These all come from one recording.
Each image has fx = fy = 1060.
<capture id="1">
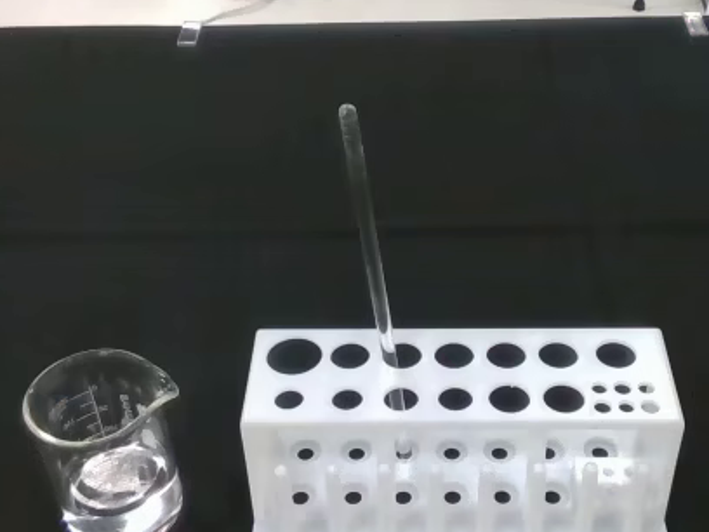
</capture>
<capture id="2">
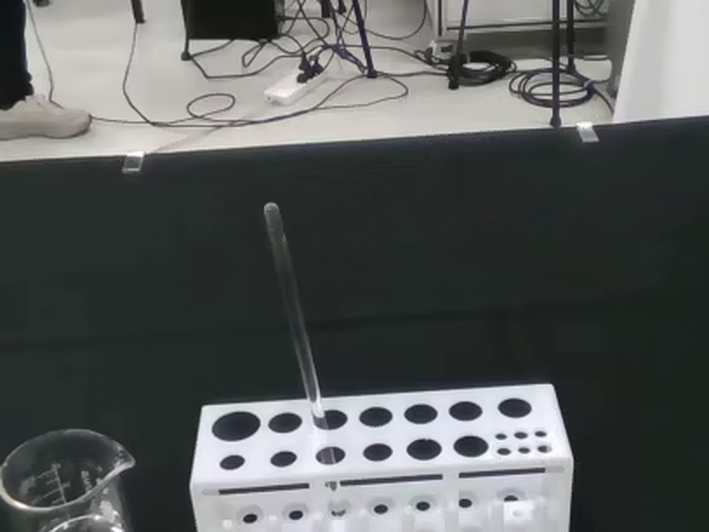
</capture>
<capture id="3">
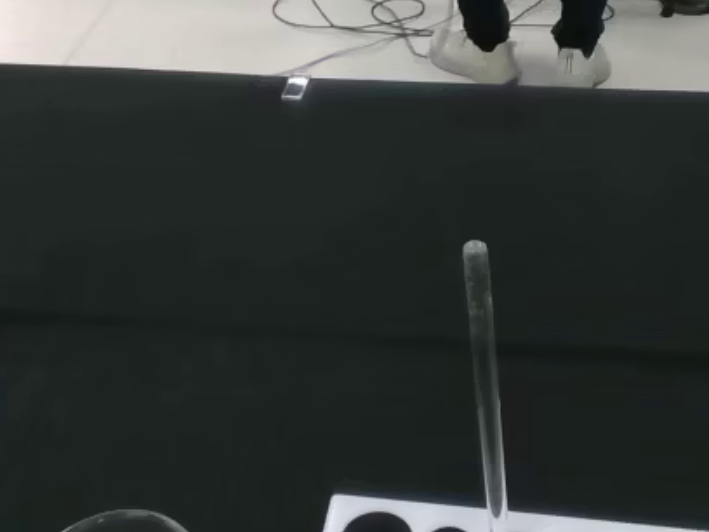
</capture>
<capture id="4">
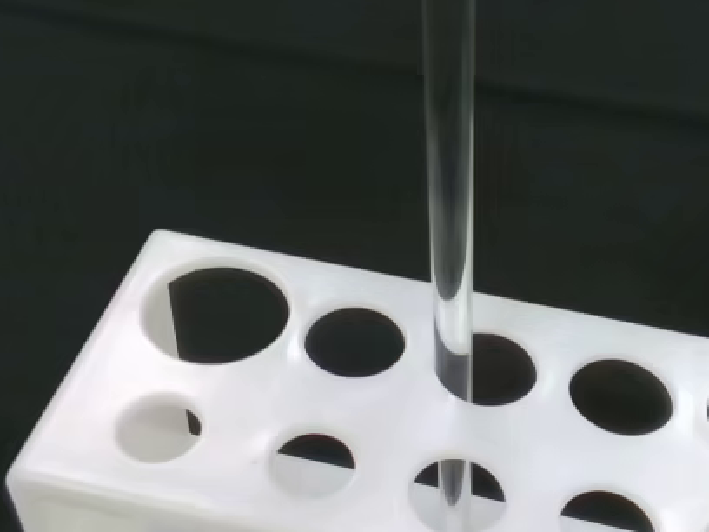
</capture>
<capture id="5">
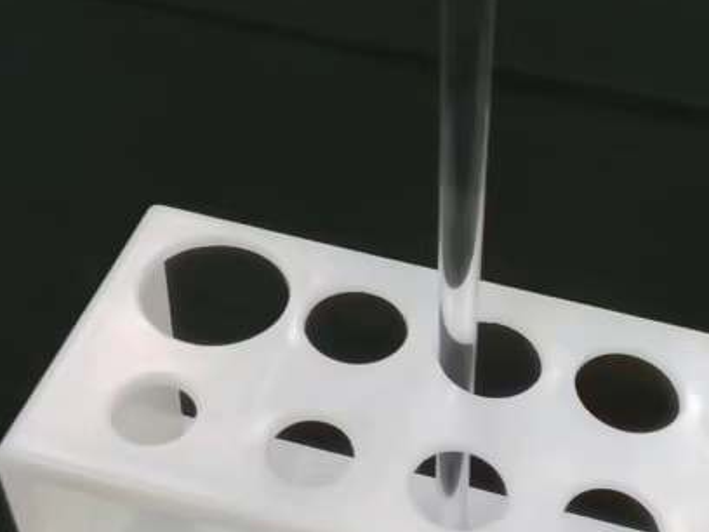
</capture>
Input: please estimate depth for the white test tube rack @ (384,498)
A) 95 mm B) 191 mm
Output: B
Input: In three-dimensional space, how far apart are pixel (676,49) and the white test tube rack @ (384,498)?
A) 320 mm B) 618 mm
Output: A
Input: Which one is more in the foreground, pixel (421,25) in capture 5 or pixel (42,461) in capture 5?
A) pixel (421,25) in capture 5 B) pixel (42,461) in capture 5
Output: B
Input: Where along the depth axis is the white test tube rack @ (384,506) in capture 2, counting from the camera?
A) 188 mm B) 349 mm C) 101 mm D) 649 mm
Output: D
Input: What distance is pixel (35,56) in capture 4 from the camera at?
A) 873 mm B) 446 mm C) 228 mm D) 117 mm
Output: B
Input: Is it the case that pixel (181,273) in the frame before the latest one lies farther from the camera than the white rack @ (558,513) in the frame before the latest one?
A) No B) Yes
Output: B
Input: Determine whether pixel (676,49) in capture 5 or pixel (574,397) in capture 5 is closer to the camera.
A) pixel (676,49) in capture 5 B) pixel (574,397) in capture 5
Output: B
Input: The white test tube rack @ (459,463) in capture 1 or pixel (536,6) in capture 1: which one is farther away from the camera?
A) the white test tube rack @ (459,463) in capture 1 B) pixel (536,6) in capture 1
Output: B
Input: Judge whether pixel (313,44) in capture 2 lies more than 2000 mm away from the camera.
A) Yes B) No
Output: A
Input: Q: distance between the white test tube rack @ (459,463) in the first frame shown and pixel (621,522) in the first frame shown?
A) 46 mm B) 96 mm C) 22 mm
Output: B
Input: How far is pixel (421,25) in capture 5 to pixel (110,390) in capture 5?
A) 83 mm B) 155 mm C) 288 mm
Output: C
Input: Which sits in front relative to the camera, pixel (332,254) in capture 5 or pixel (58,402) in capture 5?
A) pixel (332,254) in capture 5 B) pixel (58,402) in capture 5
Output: B
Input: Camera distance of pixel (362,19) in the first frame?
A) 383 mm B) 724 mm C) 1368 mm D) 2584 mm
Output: D
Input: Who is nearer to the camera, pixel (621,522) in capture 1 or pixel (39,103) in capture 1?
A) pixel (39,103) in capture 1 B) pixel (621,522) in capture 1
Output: B
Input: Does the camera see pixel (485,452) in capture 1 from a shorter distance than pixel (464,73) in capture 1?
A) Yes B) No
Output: A
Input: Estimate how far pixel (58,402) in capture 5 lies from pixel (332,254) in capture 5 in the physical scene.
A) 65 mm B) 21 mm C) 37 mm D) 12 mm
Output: A
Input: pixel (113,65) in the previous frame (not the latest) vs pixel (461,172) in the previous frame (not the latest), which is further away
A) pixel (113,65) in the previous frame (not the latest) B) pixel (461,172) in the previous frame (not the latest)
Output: A
